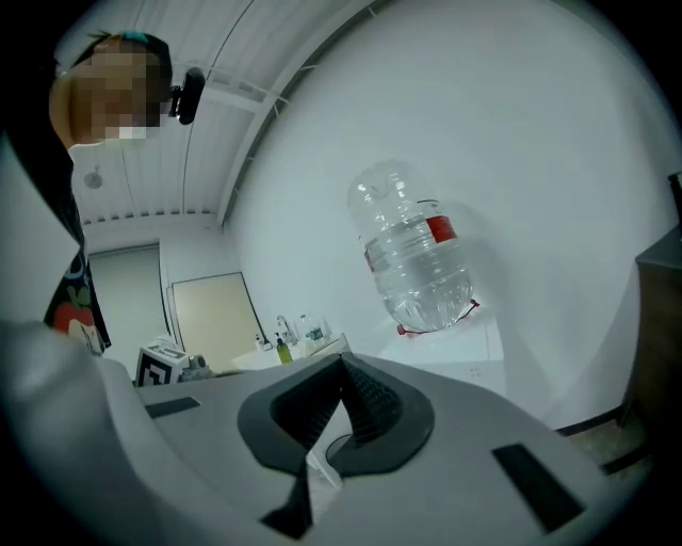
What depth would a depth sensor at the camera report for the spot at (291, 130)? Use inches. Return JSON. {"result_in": 39.5}
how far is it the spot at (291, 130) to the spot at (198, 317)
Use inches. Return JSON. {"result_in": 79.5}
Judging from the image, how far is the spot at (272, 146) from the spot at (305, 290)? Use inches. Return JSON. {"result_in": 53.0}
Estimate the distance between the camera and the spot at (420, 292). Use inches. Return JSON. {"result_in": 12.9}
